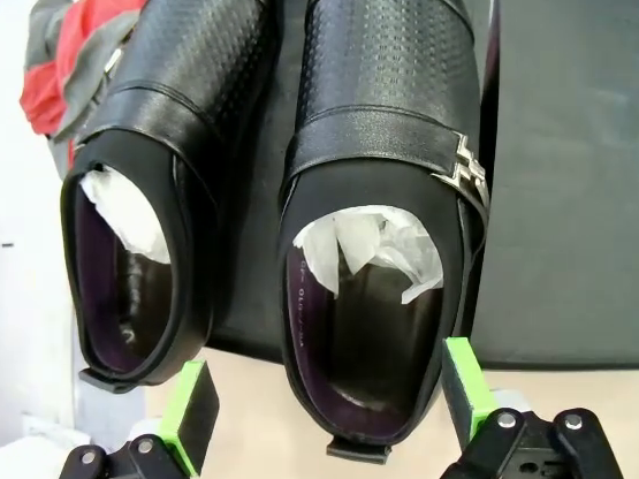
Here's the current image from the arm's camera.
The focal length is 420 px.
### From this vantage point, how far off is the spot at pixel (x=225, y=396)?
A. 32.0 centimetres
B. 68.0 centimetres
A. 32.0 centimetres

### Estimate how far from the lens the spot at pixel (x=61, y=103) is.
A. 58.4 centimetres
B. 38.4 centimetres
A. 58.4 centimetres

### Verify: the spot at pixel (x=215, y=381) has smaller depth from the camera than the spot at pixel (x=196, y=170).
A. Yes
B. No
B. No

### How much more distant from the viewpoint is the spot at pixel (x=12, y=357) than the spot at pixel (x=294, y=241)?
A. 57.8 centimetres
B. 123.5 centimetres
C. 12.7 centimetres
D. 27.0 centimetres
B. 123.5 centimetres

### I need the actual distance from the spot at pixel (x=141, y=265) to the spot at pixel (x=196, y=170), not the on-screen one.
A. 14.2 centimetres
B. 8.4 centimetres
B. 8.4 centimetres

### how far is the spot at pixel (x=215, y=381) from the spot at pixel (x=294, y=241) in real life
A. 22.2 centimetres
B. 47.6 centimetres
A. 22.2 centimetres

### depth from camera for the spot at pixel (x=141, y=265)
A. 21.9 centimetres
B. 15.5 centimetres
A. 21.9 centimetres

